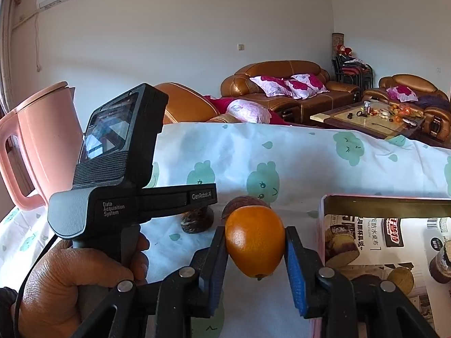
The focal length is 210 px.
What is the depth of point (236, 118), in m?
1.193
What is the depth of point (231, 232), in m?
0.107
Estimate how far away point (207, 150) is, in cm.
30.6
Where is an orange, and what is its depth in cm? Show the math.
Position in the image: (254, 230)
Edge pixels: (226, 242), (284, 242)
Size in pixels = 284 - 226 = 58 px
Physical size ≈ 3.1 cm
Depth = focal length × physical size / size in pixels = 210 × 3.1 / 58 = 11.2 cm
